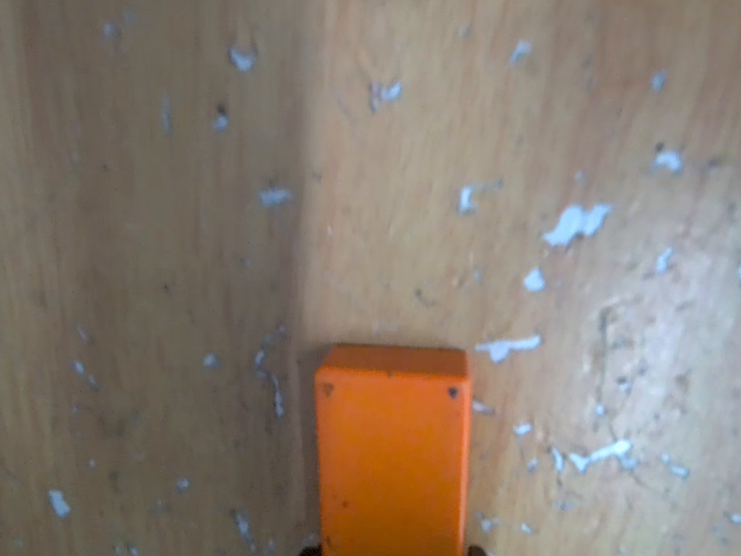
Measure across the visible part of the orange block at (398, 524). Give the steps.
Real size ≈ 2.7 cm
Endpoints: (321, 524), (464, 524)
Apparent size = 464 − 321 = 143 px
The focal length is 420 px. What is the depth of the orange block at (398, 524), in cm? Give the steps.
Depth = focal length × real size ÷ apparent size = 420 × 2.7 ÷ 143 = 7.9 cm
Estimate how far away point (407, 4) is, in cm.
7.0
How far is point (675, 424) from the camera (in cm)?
8.2
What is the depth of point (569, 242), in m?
0.076
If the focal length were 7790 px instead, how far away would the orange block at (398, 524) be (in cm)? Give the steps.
Depth = focal length × real size ÷ apparent size = 7790 × 2.7 ÷ 143 = 147.1 cm
